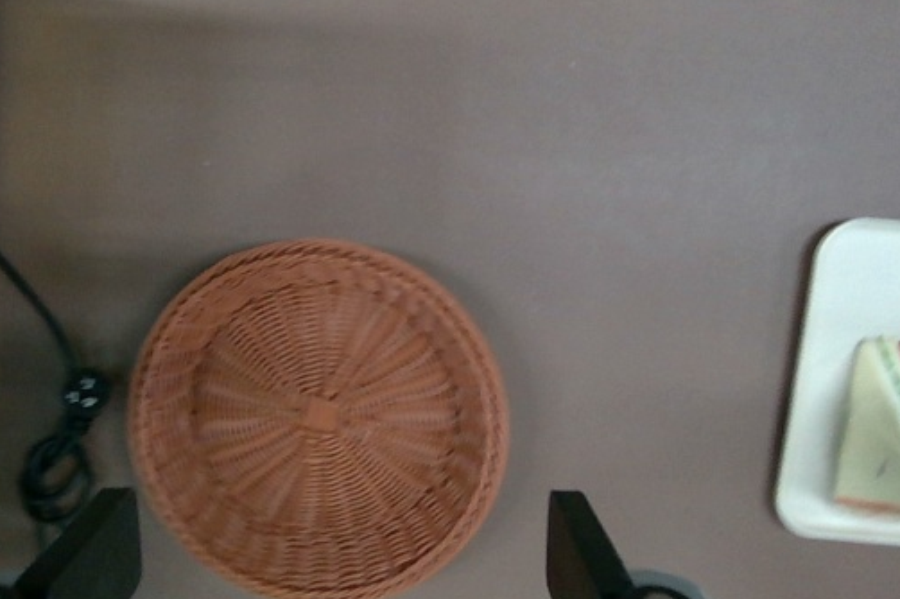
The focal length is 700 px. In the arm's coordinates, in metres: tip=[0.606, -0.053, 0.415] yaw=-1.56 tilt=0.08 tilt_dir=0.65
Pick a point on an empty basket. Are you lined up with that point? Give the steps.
Empty basket: pixel (320, 420)
Going straight down, the gripper lands at: (406, 296)
Offset right in the image ≈ -0.074 m
Offset up in the image ≈ -0.107 m
Image right, in the arm's axes = (cos(yaw), sin(yaw)) = (cos(-1.56), sin(-1.56)) = (0.011, -1.000)
Image up, in the arm's axes = (-sin(yaw), cos(yaw)) = (1.000, 0.011)
Move = offset right × image right + offset up × image up = -0.074 × (0.011, -1.000) + (-0.107) × (1.000, 0.011) = (-0.108, 0.073) m
Goal = tip + move = (0.606, -0.053) + (-0.108, 0.073) = (0.498, 0.020) m
Distance to move = √((-0.108)² + 0.073²) = 0.130 m
Lined up (within 0.02 m)? 0.130 ≥ 0.02, so no
